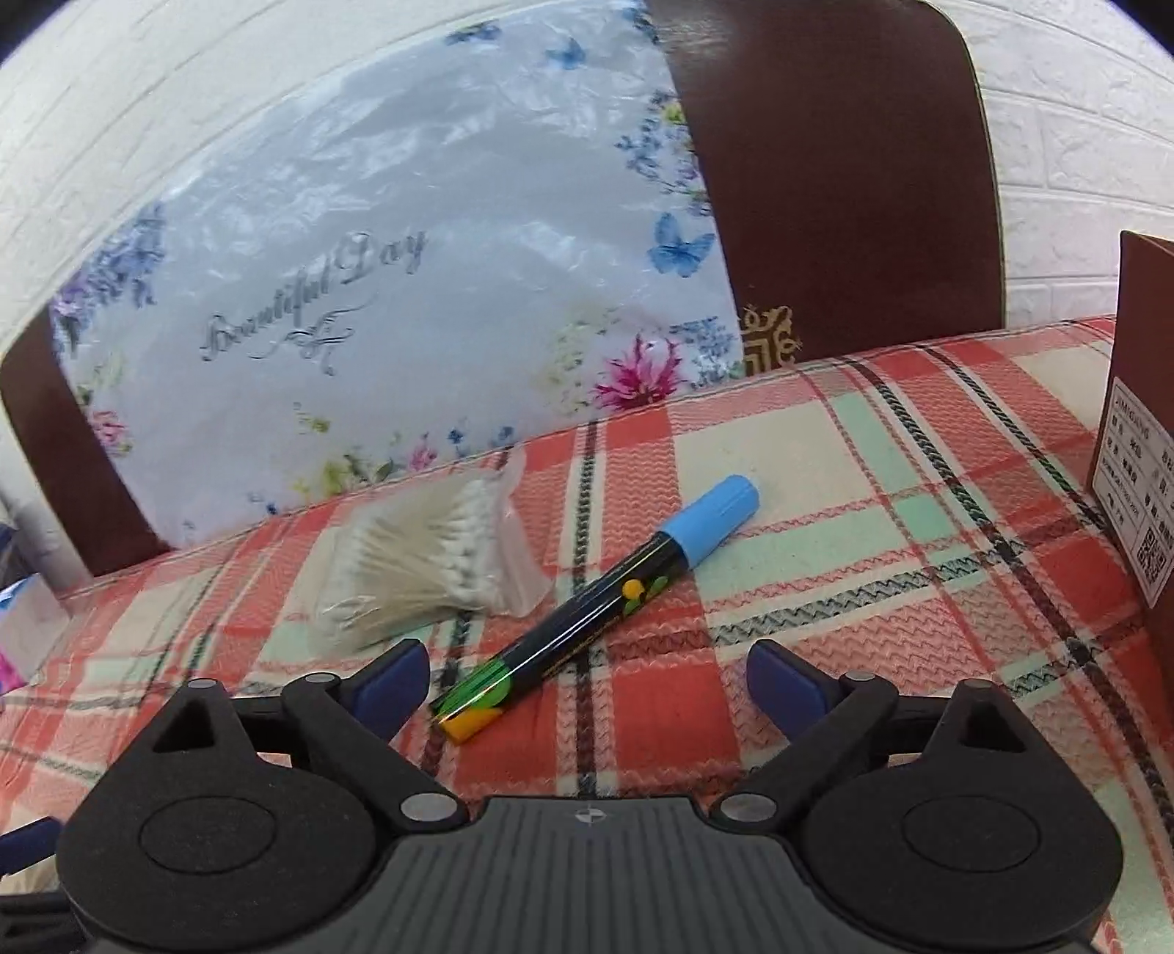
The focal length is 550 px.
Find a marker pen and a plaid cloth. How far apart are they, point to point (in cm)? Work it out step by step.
Marker pen: at (599, 606), depth ≈ 15.7 cm
Plaid cloth: at (844, 514), depth ≈ 17.5 cm
Offset across the image ≈ 9.0 cm
Depth offset = 17.5 − 15.7 = 1.8 cm
Straight-line distance = √(offset across the image² + depth offset²) = √(9.0² + 1.8²) = 9.2 cm
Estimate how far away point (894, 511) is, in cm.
16.9
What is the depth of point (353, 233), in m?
0.24
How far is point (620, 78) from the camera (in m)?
0.20
